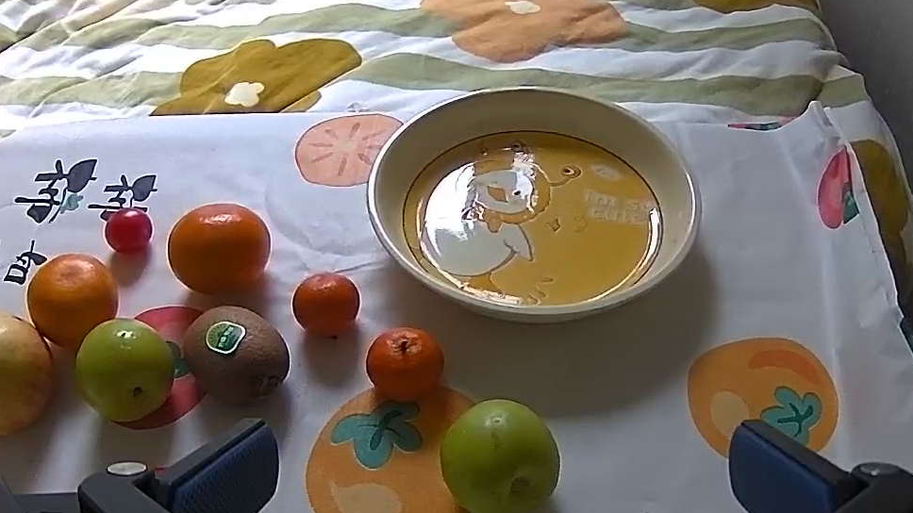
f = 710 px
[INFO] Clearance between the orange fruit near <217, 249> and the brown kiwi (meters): 0.03
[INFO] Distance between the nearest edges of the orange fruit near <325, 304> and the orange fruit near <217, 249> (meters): 0.03
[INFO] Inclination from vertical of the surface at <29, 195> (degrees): 90
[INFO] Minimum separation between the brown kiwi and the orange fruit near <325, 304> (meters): 0.02
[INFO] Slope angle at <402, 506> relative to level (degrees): 1
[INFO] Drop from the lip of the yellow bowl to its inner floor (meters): 0.03
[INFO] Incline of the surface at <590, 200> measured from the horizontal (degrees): 1
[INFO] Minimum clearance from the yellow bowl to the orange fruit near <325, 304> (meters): 0.03
